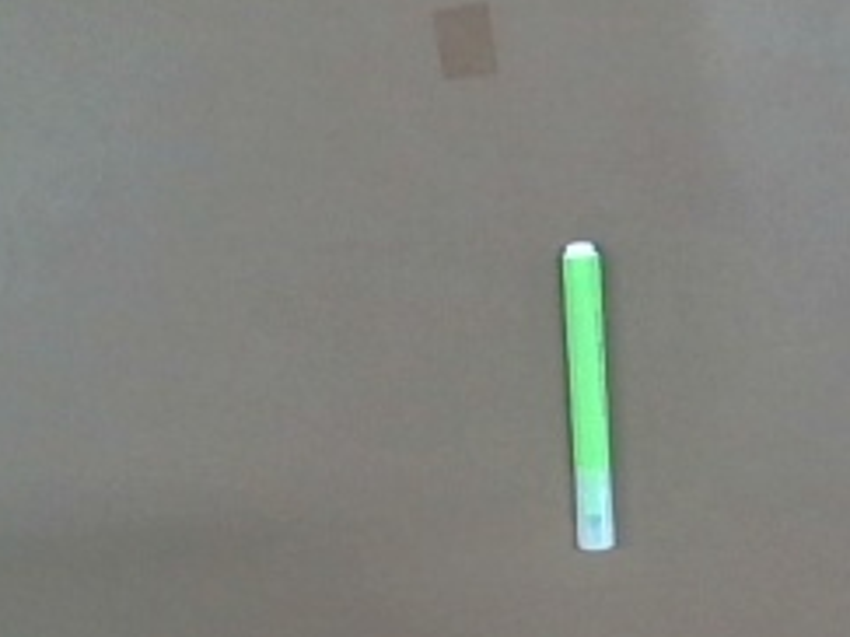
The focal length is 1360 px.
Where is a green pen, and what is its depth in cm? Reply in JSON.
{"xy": [582, 260], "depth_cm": 58.0}
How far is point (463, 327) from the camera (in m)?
0.588
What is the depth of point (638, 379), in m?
0.589
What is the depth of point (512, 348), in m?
0.589
